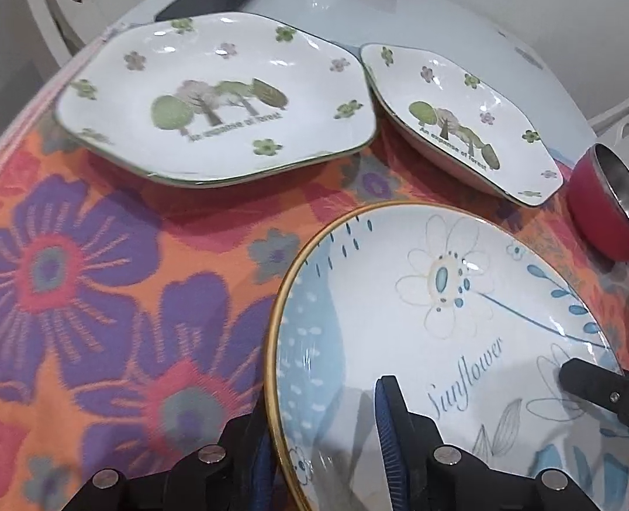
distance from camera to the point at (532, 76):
547 mm
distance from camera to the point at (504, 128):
299 mm
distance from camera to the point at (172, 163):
179 mm
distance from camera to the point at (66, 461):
99 mm
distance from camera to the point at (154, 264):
153 mm
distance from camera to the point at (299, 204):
192 mm
